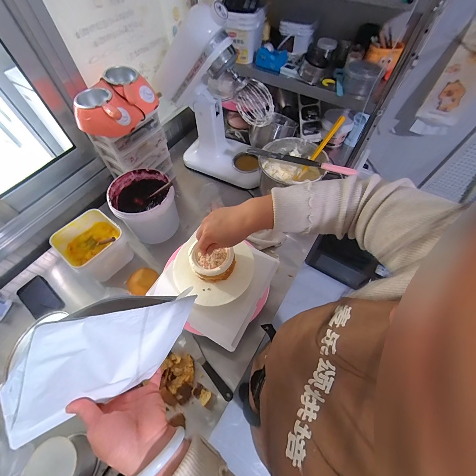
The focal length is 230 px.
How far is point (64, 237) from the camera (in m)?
0.692
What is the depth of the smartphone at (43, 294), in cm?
72.3
